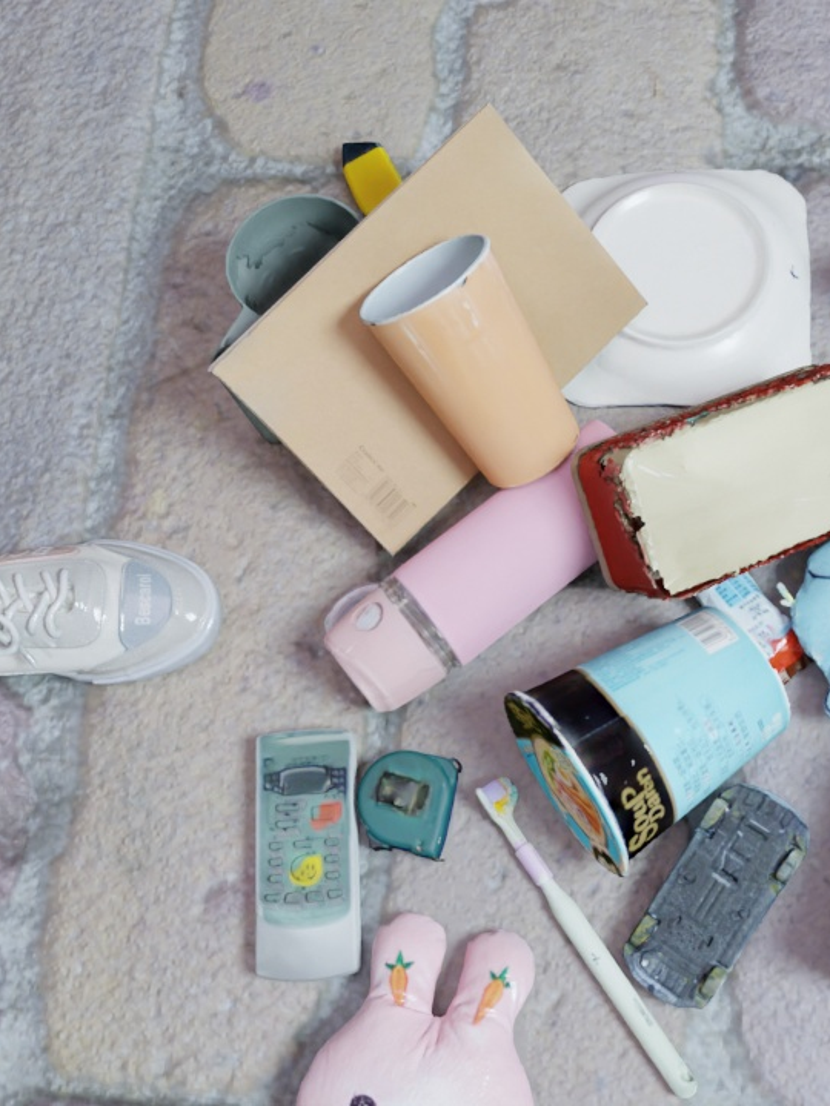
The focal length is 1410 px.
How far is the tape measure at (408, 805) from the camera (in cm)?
77.0
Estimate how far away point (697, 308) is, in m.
0.834
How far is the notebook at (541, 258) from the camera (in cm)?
78.7
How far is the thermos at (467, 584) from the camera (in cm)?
79.4
